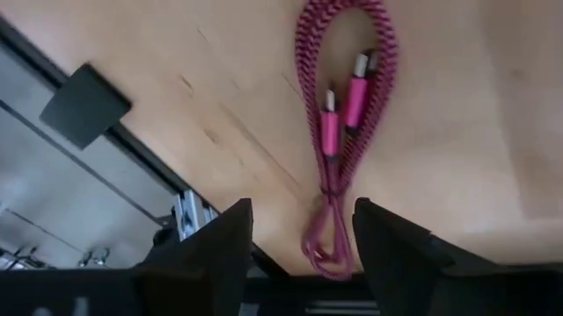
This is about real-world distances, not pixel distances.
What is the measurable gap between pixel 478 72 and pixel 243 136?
0.087 meters

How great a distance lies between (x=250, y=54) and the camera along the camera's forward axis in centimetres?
9.7

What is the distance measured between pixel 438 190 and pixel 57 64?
0.171 meters

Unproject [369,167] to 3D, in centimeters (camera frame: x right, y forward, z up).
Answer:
(3.8, 12.0, -0.3)

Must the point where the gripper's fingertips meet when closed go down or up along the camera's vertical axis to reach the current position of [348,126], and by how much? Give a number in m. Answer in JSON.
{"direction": "up", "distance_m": 0.030}

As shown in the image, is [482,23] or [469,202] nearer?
[482,23]

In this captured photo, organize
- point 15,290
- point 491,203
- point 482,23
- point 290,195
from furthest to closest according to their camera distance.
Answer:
point 290,195
point 491,203
point 482,23
point 15,290

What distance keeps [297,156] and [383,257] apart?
5.8 centimetres

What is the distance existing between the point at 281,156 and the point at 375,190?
0.148 ft

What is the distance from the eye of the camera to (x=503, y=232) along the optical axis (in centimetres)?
12.8

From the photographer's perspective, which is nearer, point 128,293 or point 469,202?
point 128,293

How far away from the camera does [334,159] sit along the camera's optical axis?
0.113 metres

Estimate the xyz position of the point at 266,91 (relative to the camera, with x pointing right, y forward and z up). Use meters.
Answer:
(-0.005, 0.106, 0.025)

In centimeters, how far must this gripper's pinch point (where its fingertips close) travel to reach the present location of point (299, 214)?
5.1

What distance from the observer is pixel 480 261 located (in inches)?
2.41

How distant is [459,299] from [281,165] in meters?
0.090

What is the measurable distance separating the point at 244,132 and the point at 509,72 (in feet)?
0.303

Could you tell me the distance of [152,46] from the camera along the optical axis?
104mm

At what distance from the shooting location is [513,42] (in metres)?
0.075

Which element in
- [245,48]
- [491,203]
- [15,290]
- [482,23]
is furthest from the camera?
[491,203]

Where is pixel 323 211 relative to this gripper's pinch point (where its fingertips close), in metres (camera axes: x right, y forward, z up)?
(0.012, 0.037, -0.008)

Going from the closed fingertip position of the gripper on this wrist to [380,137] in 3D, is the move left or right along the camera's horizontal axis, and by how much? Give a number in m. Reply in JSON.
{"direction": "right", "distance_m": 0.028}

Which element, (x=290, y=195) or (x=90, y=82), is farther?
(x=290, y=195)

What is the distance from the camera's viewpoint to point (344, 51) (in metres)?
0.087

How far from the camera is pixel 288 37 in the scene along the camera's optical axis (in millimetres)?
89

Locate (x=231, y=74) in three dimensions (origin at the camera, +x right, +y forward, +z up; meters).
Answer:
(-0.017, 0.104, 0.031)

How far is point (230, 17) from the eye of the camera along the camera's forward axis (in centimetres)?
8.9
